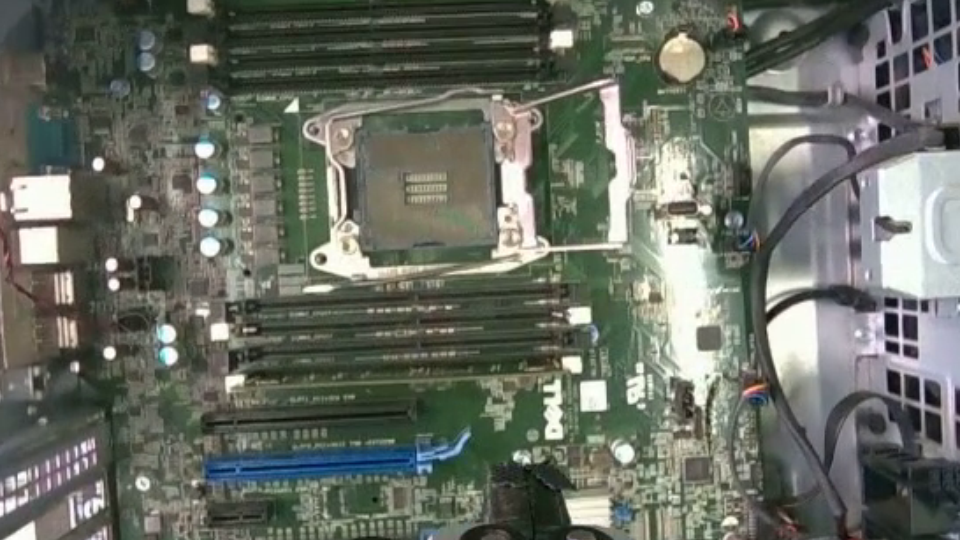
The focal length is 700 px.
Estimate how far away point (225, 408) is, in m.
0.298
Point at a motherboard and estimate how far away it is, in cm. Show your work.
Pixel: (419, 241)
Edges: (93, 313), (742, 270)
Span in pixels = sqrt((742 - 93)^2 + (313 - 270)^2) = 650 px
Actual span: about 28.2 cm
Distance from the camera = focal length * actual span / span in pixels = 700 * 28.2 / 650 = 30.4 cm
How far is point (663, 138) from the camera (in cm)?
30.4
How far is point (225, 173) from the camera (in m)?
0.296
